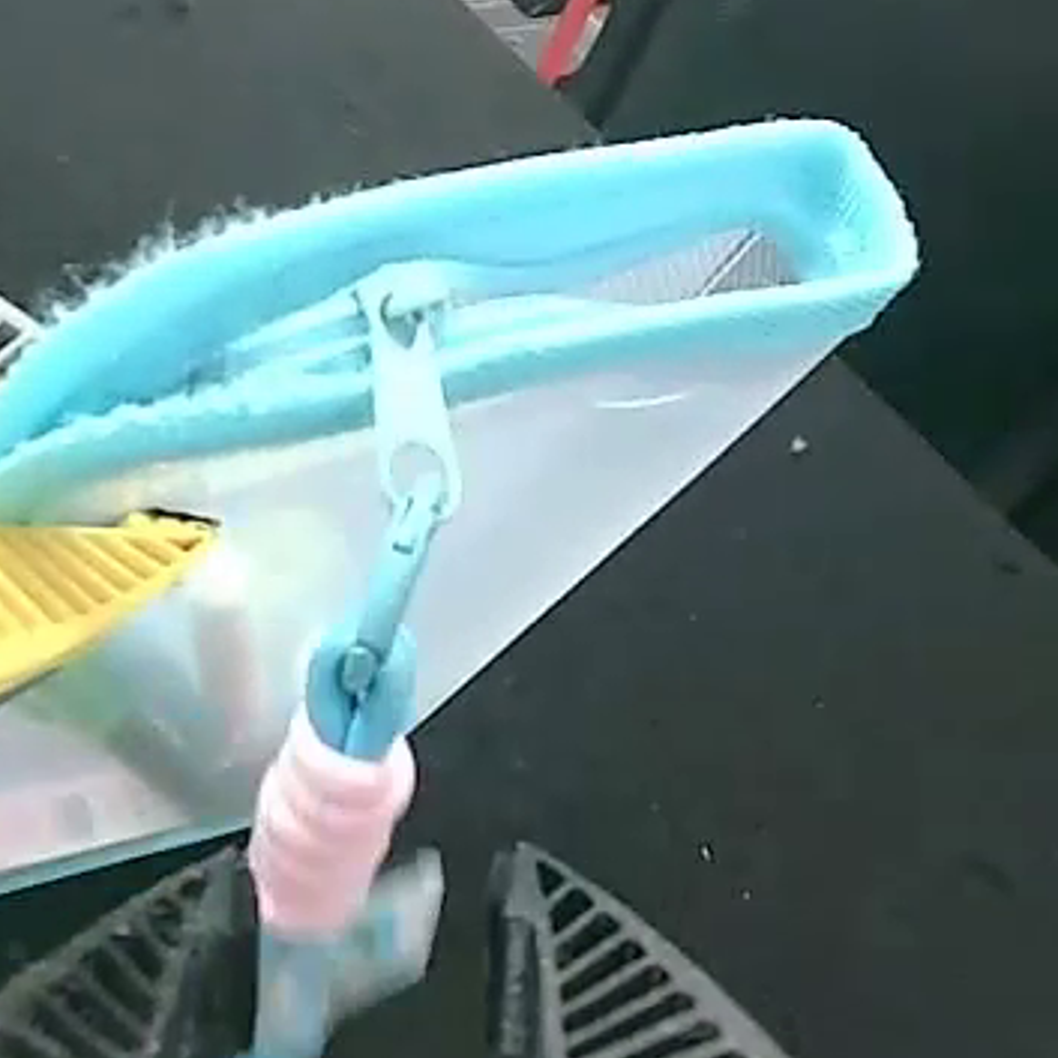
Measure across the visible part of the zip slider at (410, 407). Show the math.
Physical size ≈ 2.5 cm
Edges: (401, 271), (416, 493)
Size in pixels = sqrt((416 - 401)^2 + (493 - 271)^2) = 223 px
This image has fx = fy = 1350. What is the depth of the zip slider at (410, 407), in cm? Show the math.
Distance = focal length * physical size / size in pixels = 1350 * 2.5 / 223 = 15.1 cm
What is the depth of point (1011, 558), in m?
0.466
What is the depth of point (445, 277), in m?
0.150
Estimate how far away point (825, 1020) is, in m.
0.343
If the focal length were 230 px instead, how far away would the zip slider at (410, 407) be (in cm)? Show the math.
Distance = focal length * physical size / size in pixels = 230 * 2.5 / 223 = 2.6 cm
